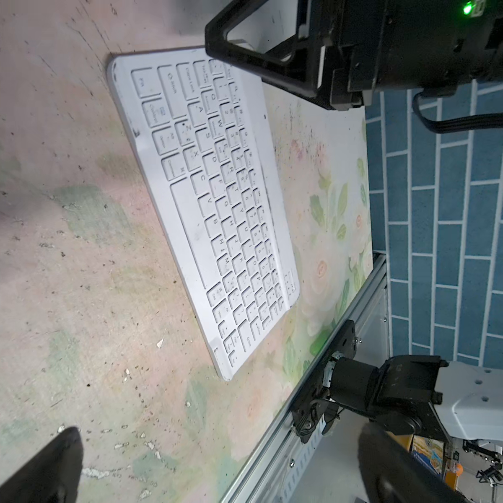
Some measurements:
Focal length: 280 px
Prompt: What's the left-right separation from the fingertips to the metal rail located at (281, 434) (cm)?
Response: right 7.5 cm

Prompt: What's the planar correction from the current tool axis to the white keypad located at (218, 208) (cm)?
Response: left 0.2 cm; up 2.2 cm

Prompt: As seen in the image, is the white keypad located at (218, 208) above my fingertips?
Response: yep

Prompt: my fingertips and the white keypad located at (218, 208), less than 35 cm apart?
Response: yep

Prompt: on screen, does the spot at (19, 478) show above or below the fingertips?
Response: below

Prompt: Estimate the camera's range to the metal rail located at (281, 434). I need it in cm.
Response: approximately 35.2 cm

